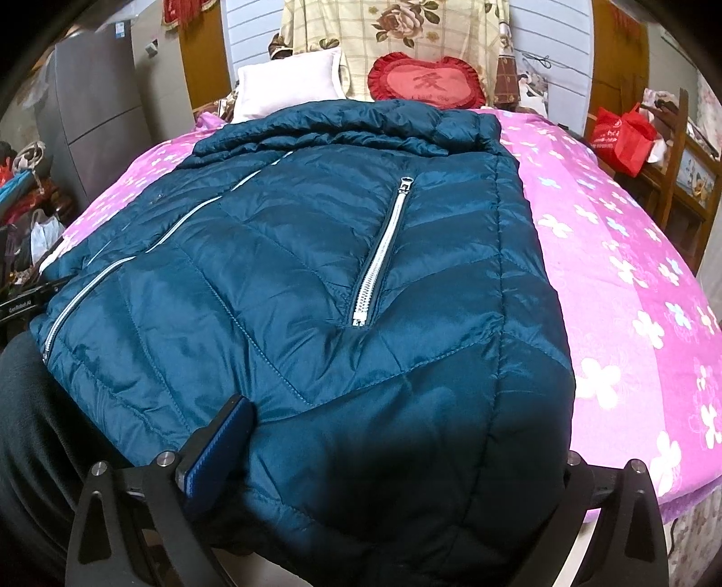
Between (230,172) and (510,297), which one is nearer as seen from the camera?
(510,297)

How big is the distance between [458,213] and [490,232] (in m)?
0.033

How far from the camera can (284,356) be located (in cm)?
11.7

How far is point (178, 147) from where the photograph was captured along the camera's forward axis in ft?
2.121

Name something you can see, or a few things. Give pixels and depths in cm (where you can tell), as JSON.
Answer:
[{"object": "pink flowered sheet", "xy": [608, 271]}, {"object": "dark-clothed leg", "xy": [28, 428]}, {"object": "red bag", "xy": [623, 135]}, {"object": "grey cabinet", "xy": [90, 116]}, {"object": "red heart cushion", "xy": [425, 85], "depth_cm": 75.8}, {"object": "teal quilted jacket", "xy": [294, 271], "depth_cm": 14.7}]

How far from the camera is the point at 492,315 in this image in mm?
108

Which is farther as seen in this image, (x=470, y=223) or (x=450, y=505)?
(x=470, y=223)

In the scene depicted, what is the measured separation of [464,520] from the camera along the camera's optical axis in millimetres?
62

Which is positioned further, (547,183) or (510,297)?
(547,183)

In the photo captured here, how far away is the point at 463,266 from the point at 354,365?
0.077 metres

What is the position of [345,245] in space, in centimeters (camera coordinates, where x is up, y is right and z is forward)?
(4.6, -1.1, 16.2)

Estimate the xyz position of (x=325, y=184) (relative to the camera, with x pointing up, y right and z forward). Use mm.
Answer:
(117, -33, 215)

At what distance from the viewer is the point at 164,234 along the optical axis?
180mm

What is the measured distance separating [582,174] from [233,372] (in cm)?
61.4

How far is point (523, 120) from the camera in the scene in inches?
25.12

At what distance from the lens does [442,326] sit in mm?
112

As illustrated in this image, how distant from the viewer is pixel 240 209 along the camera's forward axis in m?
0.195

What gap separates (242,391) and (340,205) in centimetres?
14.9
